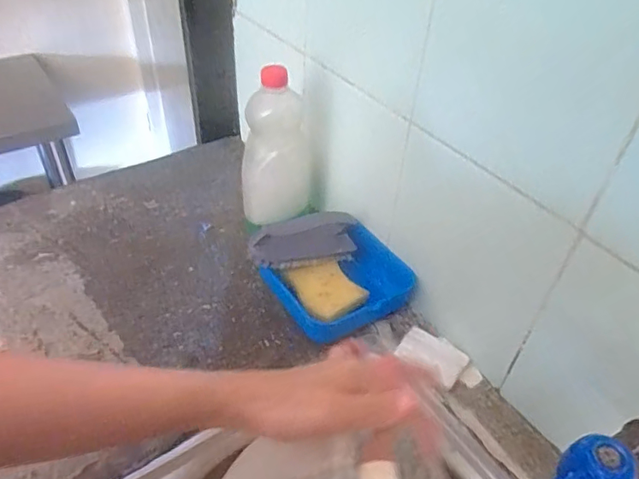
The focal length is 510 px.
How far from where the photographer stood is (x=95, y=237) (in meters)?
0.697

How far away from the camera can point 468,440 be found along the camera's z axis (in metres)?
0.525

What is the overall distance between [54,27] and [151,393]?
1.383 metres

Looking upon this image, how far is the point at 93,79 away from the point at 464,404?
1324 millimetres

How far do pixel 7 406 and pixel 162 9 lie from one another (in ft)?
4.587

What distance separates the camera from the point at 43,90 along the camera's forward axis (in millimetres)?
1454

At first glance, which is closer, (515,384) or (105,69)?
(515,384)

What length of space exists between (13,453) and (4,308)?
34.1cm

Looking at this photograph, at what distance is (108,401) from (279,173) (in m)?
0.358

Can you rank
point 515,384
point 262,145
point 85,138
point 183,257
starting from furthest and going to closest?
point 85,138
point 183,257
point 262,145
point 515,384

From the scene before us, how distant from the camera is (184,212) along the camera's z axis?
0.745m

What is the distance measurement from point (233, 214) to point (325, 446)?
1.557 ft

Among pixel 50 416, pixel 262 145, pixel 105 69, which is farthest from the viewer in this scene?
pixel 105 69

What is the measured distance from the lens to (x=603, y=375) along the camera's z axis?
0.470 m

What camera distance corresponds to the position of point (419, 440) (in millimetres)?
488

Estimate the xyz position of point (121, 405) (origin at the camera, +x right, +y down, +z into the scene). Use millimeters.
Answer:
(-129, 108, 326)

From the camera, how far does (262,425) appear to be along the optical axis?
1.082ft

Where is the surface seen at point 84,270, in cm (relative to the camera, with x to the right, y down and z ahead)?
(-30.7, 4.1, 65.2)

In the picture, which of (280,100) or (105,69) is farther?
(105,69)

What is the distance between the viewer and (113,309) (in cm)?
60.5

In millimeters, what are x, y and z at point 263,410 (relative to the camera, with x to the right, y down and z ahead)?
(-37, 112, 330)

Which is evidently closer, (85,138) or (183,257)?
(183,257)

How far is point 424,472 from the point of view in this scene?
18.81 inches
